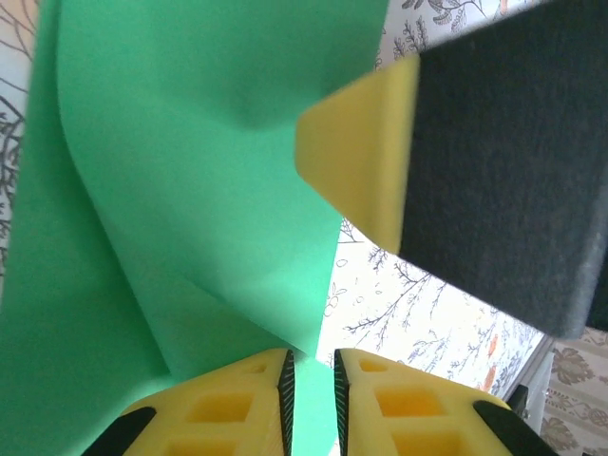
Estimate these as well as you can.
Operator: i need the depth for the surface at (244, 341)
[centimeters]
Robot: About 10.2 cm from the camera.
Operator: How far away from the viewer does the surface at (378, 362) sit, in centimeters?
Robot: I'd estimate 7.9 cm.
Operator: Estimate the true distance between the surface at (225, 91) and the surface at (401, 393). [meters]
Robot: I'd say 0.079 m.
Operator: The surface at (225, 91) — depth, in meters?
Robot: I'd estimate 0.092 m.
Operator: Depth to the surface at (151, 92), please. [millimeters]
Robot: 79 mm or so.
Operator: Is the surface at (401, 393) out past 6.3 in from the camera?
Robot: No
